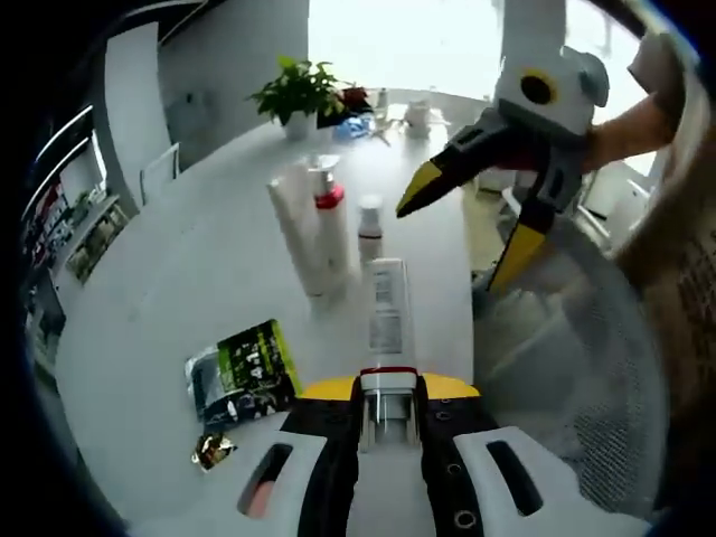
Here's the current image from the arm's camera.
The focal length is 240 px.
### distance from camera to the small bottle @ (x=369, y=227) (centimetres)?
Around 25.5 cm.

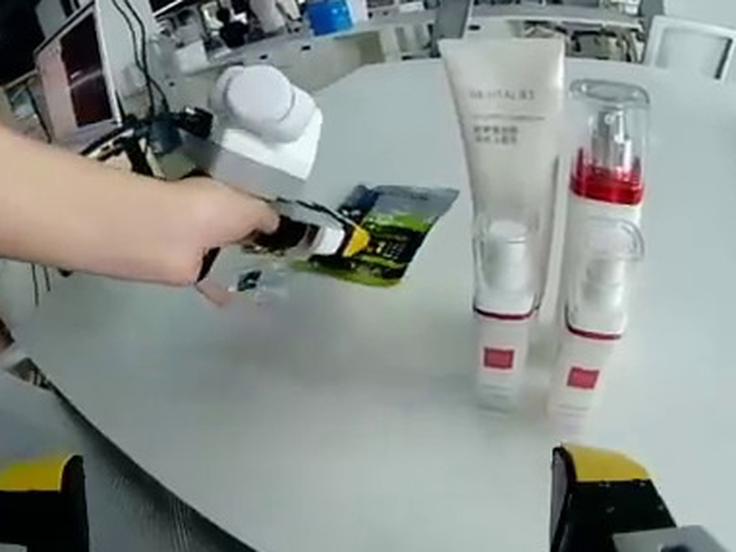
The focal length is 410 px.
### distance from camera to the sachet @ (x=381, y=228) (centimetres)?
Around 39.7 cm.

